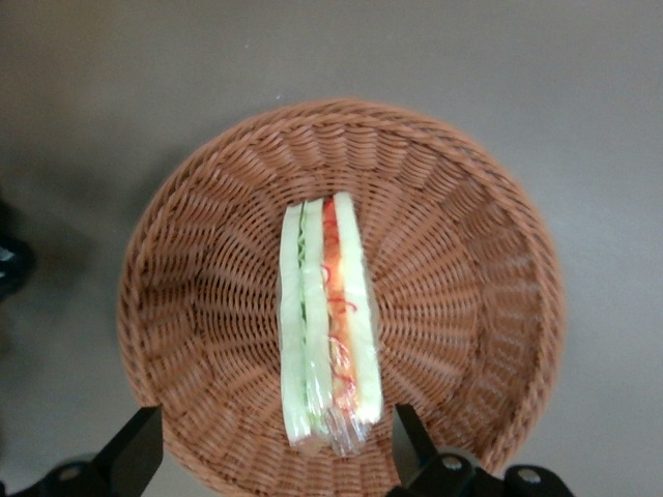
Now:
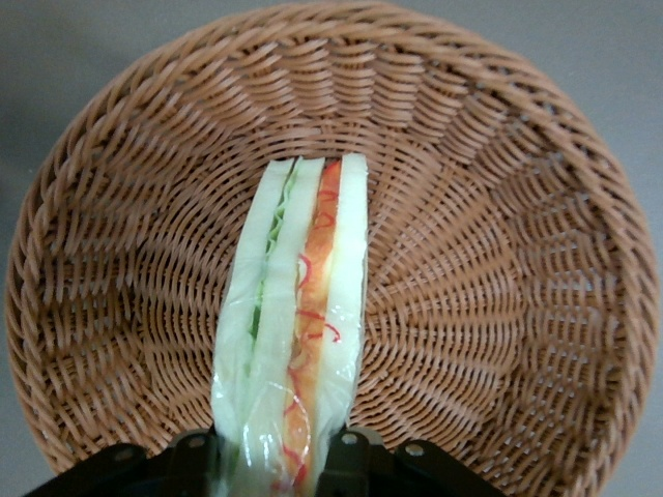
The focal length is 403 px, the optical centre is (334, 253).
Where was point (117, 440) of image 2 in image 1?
[197, 415]
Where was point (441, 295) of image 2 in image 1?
[416, 283]
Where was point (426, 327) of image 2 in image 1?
[408, 308]
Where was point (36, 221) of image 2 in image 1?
[136, 264]
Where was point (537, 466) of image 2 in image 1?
[501, 400]
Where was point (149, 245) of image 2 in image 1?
[204, 273]
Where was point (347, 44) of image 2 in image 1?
[325, 126]
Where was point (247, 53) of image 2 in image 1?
[261, 140]
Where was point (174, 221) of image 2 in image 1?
[220, 253]
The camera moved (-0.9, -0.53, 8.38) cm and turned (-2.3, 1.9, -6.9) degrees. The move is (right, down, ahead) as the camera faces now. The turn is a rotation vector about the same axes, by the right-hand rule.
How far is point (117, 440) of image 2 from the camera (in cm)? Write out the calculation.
Same point in image 1: (197, 415)
Lens distortion: small
Without the rotation = (197, 415) rotated by (2.3, -1.9, 6.9) degrees = (166, 380)
Disparity in y = 380 - 440 = -60 px
Pixels from centre = 380 - 253 = 127 px
Depth = (focal length * move down - pixels from centre * move ahead) / disparity = (403 * (-0.53) - 127 * 8.38) / (-60) = (-213.59 - 1064.26) / (-60) = -1277.85 / (-60) = 21.3 cm
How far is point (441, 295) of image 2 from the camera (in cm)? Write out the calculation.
Same point in image 1: (416, 283)
Lens distortion: small
Without the rotation = (416, 283) rotated by (2.3, -1.9, 6.9) degrees = (399, 275)
Disparity in x = 399 - 441 = -42 px
Pixels from centre = 399 - 334 = 65 px
Depth = (focal length * move right - pixels from centre * move ahead) / disparity = (403 * (-0.9) - 65 * 8.38) / (-42) = (-362.7 - 544.7) / (-42) = -907.4 / (-42) = 21.6 cm
